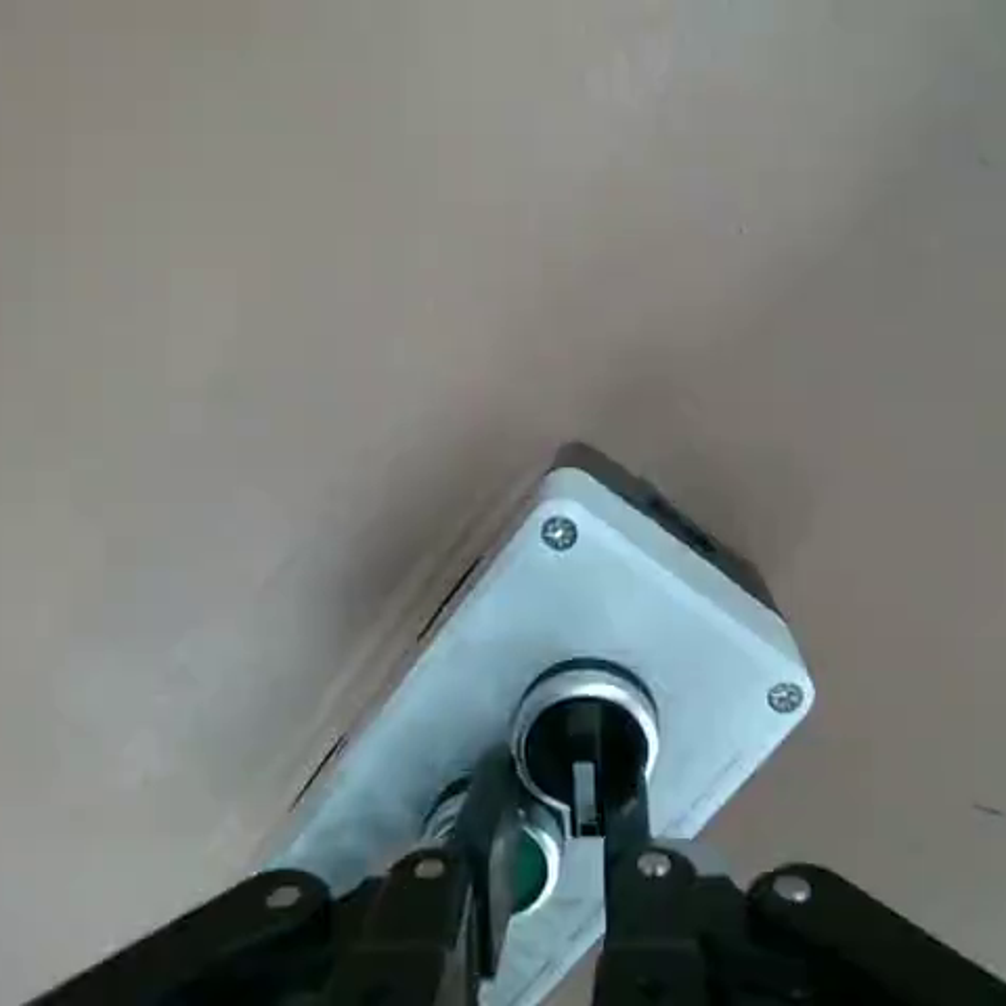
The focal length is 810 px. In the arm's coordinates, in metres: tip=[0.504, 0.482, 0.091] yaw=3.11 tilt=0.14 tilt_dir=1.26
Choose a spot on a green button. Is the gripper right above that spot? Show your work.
Green button: at (531, 864)
Going straight down, the gripper lands at: (564, 790)
Error right in the image ≈ -0.006 m
Error up in the image ≈ -0.016 m
Image right, in the arm's axes = (cos(yaw), sin(yaw)) = (cos(3.11), sin(3.11)) = (-1.000, 0.032)
Image up, in the arm's axes = (-sin(yaw), cos(yaw)) = (-0.032, -1.000)
Move = error right · image right + error up · image up = -0.006 · (-1.000, 0.032) + (-0.016) · (-0.032, -1.000) = (0.007, 0.016) m
New position = tip + move = (0.504, 0.482) + (0.007, 0.016) = (0.511, 0.498) m
Distance to move = √(0.007² + 0.016²) = 0.017 m
Lined up (within 0.02 m)? 0.017 < 0.02, so yes
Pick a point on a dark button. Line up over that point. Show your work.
Dark button: at (585, 709)
Going straight down, the gripper lands at: (564, 790)
Error right in the image ≈ 0.005 m
Error up in the image ≈ 0.014 m
Image right, in the arm's axes = (cos(yaw), sin(yaw)) = (cos(3.11), sin(3.11)) = (-1.000, 0.032)
Image up, in the arm's axes = (-sin(yaw), cos(yaw)) = (-0.032, -1.000)
Move = error right · image right + error up · image up = 0.005 · (-1.000, 0.032) + 0.014 · (-0.032, -1.000) = (-0.005, -0.014) m
New position = tip + move = (0.504, 0.482) + (-0.005, -0.014) = (0.499, 0.468) m
Distance to move = √((-0.005)² + (-0.014)²) = 0.015 m
Already lined up (within 0.02 m)? 0.015 < 0.02, so yes
